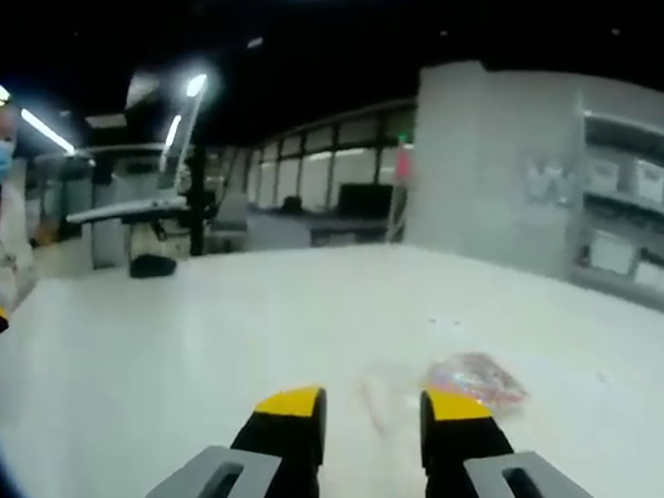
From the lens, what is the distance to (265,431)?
0.215 feet

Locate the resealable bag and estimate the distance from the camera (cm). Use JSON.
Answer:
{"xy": [478, 380], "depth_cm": 16.2}

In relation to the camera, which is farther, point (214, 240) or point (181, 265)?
point (214, 240)

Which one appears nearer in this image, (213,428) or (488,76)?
(213,428)

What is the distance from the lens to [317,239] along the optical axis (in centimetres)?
241.4

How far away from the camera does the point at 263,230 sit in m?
2.67

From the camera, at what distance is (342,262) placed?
64.1cm

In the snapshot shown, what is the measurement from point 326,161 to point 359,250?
13.189ft

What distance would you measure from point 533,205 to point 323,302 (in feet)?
9.88

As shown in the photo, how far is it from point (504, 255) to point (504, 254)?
0.01 metres

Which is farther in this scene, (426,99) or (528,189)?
(426,99)

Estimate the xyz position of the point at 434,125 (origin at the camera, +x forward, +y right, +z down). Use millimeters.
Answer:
(3029, 1280, -1653)

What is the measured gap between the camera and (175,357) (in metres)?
0.20

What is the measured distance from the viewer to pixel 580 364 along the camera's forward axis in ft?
0.60

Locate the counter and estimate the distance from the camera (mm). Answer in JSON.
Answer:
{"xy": [172, 346], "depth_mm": 214}

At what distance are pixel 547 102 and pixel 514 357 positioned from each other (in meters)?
3.47

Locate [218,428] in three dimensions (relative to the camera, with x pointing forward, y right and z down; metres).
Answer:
(0.131, -0.077, 0.111)

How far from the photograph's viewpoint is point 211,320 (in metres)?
0.28

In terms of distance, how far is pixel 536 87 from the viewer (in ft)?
6.76
